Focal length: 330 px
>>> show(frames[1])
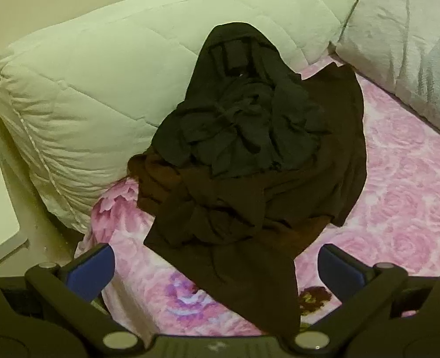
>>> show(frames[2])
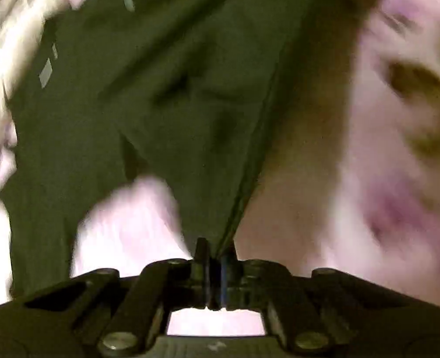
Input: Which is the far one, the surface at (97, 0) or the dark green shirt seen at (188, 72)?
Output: surface at (97, 0)
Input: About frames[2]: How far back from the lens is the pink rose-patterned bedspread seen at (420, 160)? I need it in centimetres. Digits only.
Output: 20.0
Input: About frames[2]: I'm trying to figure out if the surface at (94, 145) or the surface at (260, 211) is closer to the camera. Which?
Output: surface at (260, 211)
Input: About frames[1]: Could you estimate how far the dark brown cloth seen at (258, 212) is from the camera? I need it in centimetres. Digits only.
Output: 61.7
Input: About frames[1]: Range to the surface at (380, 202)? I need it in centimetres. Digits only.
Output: 66.7
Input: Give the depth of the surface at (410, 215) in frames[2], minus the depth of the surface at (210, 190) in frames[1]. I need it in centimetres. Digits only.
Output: -45.2
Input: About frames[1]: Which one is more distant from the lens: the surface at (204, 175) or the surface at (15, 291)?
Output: surface at (204, 175)
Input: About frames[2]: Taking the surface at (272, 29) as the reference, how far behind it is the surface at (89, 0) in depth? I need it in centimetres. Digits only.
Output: 14.7
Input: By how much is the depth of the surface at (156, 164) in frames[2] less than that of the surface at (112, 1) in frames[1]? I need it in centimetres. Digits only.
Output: 46.7
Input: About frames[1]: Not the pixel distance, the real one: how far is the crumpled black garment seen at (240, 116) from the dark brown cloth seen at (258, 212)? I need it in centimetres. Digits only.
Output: 22.0
